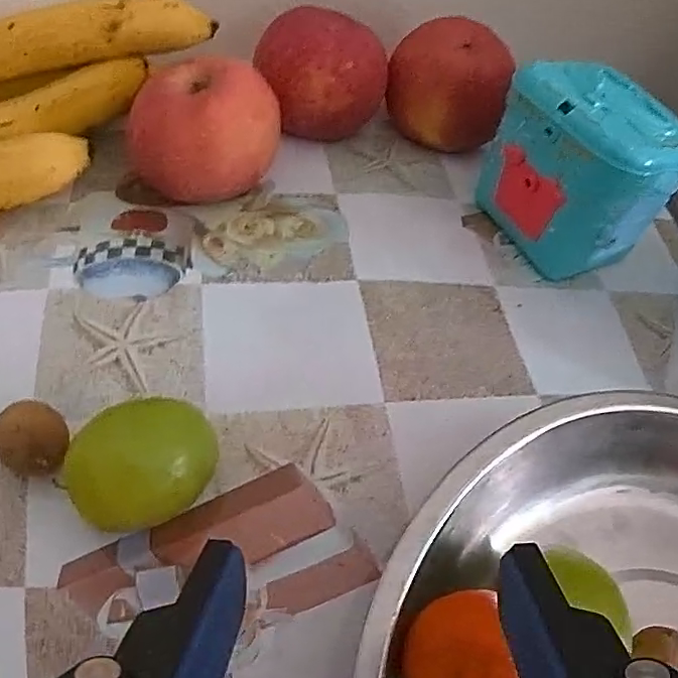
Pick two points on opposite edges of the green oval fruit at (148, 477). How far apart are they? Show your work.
Actual size ≈ 3.7 cm
Opposite edges: (112, 407), (170, 518)
Size in pixels = √((170 − 112)² + (518 − 407)²) = 125 px
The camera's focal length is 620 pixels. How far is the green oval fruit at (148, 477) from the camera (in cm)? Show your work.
Depth = focal length × actual size / size in pixels = 620 × 3.7 / 125 = 18.4 cm
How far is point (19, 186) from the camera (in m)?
0.235
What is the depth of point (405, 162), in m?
0.323
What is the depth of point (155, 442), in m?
0.172
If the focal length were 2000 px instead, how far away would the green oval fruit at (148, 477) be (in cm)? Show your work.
Depth = focal length × actual size / size in pixels = 2000 × 3.7 / 125 = 59.2 cm
